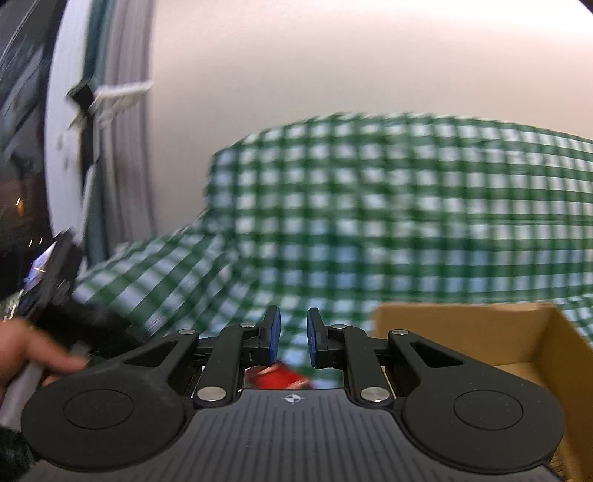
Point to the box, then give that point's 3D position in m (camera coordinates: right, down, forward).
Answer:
(463, 319), at (0.231, 0.096, 0.316)

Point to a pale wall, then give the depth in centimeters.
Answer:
[334, 56], 69.3 centimeters

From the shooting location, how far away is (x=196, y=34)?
0.793m

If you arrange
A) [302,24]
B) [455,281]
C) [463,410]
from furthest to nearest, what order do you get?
[302,24] > [455,281] > [463,410]

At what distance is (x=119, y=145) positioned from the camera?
781mm

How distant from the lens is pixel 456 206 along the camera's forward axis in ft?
1.748

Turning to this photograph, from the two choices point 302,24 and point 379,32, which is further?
point 302,24

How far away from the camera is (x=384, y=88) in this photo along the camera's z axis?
676 millimetres

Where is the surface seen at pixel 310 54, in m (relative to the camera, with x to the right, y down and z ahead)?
(0.053, -0.605, 0.712)

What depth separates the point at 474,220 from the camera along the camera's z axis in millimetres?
520

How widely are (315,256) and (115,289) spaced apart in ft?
1.366

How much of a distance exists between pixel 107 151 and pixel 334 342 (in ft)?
2.813

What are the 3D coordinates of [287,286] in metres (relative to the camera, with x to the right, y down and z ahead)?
(-0.014, 0.089, 0.638)

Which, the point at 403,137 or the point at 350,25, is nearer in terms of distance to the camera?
the point at 403,137

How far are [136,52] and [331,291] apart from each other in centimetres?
111.7

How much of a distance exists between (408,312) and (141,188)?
974mm

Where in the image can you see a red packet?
(278,375)

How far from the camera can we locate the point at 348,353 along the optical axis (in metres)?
0.078

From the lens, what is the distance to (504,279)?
0.496m

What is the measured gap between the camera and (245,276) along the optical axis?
651 mm
